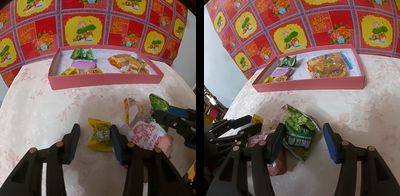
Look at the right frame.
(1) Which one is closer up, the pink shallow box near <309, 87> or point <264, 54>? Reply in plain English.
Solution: The pink shallow box near <309, 87>, it seems.
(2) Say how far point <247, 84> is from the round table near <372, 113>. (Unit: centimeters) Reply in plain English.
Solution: Looks like 41.3 cm.
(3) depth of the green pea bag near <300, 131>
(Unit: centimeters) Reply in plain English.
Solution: About 10.5 cm from the camera.
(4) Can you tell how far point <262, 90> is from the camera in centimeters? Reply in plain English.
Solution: It's 24.6 cm away.
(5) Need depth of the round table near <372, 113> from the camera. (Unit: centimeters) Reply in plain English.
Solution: Estimated at 11.3 cm.
